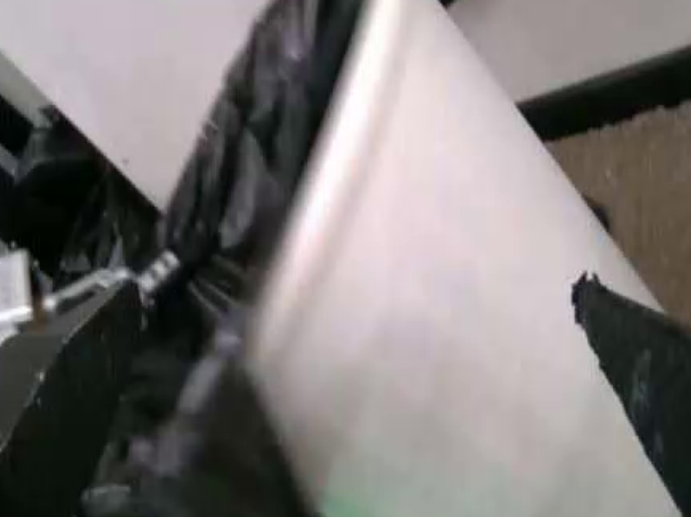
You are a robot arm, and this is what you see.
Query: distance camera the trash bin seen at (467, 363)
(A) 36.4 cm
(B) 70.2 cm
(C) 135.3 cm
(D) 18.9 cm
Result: (D) 18.9 cm
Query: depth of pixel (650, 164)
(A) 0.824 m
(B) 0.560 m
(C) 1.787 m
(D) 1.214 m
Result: (B) 0.560 m
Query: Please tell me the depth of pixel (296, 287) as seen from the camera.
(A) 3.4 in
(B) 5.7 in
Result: (B) 5.7 in
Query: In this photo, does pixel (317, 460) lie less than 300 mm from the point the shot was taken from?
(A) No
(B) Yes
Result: (B) Yes
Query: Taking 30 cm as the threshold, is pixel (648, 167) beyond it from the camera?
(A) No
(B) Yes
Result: (B) Yes
